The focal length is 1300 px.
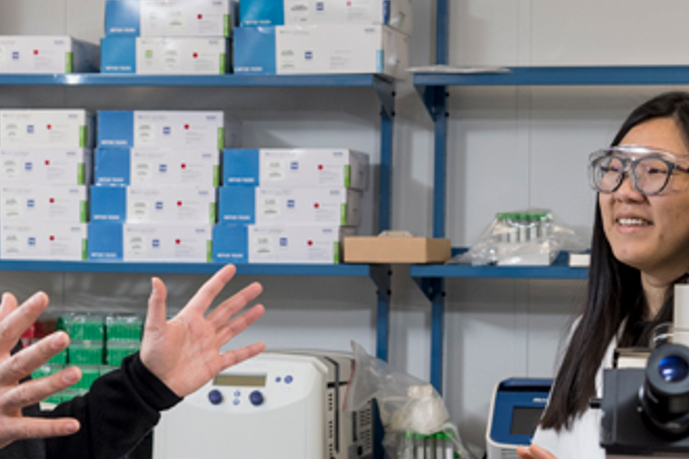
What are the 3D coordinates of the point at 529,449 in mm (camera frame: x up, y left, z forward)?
(-210, -177, 1221)

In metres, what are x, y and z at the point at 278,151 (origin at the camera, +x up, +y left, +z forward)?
(0.21, 0.17, 3.49)

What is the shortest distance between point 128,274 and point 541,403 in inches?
56.6

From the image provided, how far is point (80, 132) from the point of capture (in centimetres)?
364

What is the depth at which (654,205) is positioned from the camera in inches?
79.2

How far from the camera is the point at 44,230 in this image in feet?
12.0

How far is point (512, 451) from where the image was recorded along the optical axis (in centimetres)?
313

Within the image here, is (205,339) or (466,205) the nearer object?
(205,339)

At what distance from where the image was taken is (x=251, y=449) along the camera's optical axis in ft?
10.3

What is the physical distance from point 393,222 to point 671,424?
2.99 meters

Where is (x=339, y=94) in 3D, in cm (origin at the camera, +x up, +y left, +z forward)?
(39, 1, 387)

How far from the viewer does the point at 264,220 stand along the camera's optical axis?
11.5 feet

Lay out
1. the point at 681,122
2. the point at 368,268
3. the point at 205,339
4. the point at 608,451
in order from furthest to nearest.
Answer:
1. the point at 368,268
2. the point at 681,122
3. the point at 205,339
4. the point at 608,451

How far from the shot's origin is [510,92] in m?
3.79

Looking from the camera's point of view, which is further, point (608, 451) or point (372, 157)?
point (372, 157)

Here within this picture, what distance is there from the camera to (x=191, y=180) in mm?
3573

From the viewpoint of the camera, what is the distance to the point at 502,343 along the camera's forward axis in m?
3.75

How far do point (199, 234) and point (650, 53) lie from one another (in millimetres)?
1377

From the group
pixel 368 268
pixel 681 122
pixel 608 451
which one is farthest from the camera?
pixel 368 268

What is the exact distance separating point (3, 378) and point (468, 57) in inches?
110

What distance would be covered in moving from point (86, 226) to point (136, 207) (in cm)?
16

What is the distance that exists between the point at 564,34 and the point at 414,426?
124 cm

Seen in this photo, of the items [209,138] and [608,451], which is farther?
[209,138]
